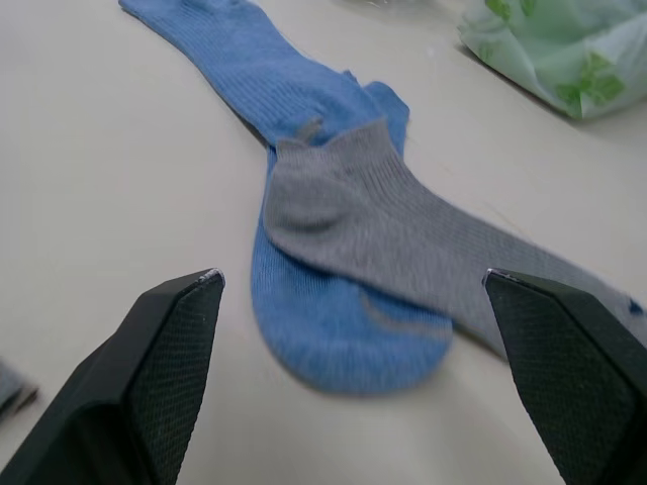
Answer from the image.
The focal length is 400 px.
Q1. what is distance of the surface at column 324, row 138 to the camera
No need to be exact.
A1. ~206 mm

Q2. what is distance of the surface at column 513, row 251 to the camera
No need to be exact.
A2. ~198 mm

Q3. what is distance of the surface at column 639, row 28 to the camera
No need to be exact.
A3. ~303 mm

Q4. what is distance of the surface at column 450, row 335 to the camera
No need to be exact.
A4. ~151 mm

Q5. what is distance of the surface at column 297, row 110 to the camera
No need to be exact.
A5. ~210 mm

